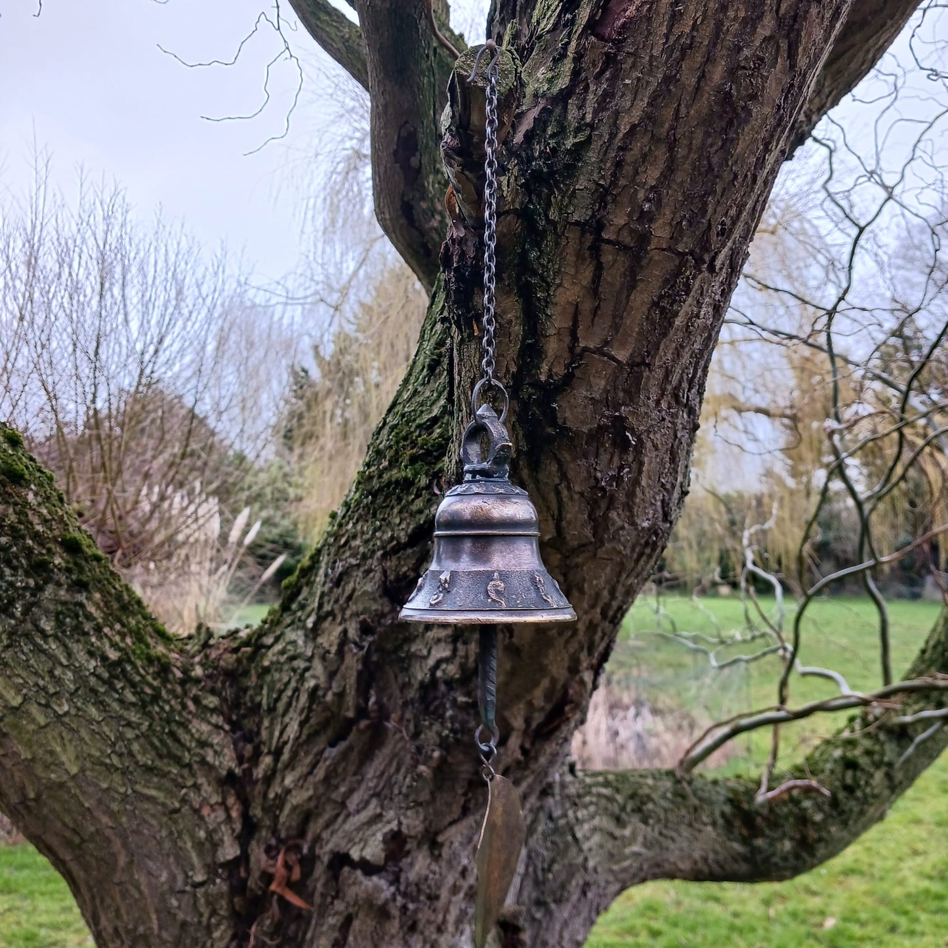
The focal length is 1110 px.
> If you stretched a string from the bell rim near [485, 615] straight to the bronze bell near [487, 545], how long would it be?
0.059 m
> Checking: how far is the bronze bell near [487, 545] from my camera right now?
0.762 m
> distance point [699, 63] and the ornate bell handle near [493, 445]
0.284 m
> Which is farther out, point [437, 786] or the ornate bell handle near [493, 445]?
Point [437, 786]
